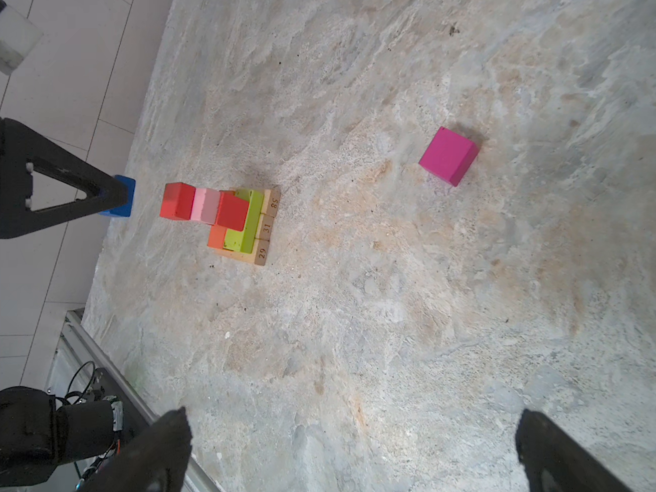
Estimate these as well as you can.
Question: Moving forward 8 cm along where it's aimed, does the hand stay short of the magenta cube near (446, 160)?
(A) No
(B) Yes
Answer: B

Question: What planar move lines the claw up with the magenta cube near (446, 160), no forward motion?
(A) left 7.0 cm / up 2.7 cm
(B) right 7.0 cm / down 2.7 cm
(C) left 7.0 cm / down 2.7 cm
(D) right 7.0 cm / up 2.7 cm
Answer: D

